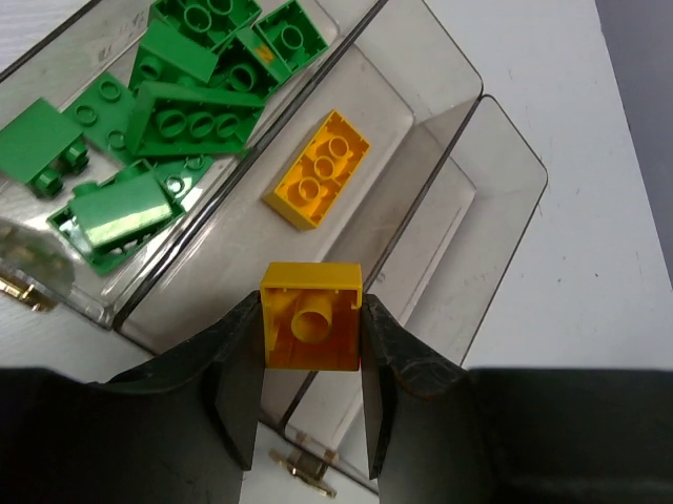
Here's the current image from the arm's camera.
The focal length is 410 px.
<question>Suppose the lens faces north horizontally: is the containers located at (452,137) more to the east or west of the image centre?</question>
<answer>east</answer>
<question>Is the containers located at (452,137) farther from the right or left edge of the photo?</question>
<answer>left</answer>
